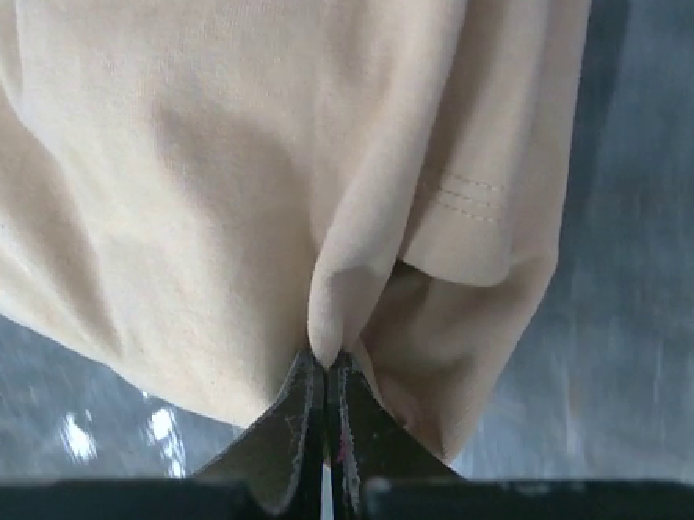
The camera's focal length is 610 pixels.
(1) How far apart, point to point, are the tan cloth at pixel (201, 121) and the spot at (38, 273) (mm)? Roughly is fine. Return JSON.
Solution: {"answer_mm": 73}
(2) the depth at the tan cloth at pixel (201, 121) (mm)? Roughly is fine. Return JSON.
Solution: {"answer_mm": 129}
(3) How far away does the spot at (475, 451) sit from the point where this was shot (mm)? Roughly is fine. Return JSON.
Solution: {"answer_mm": 179}
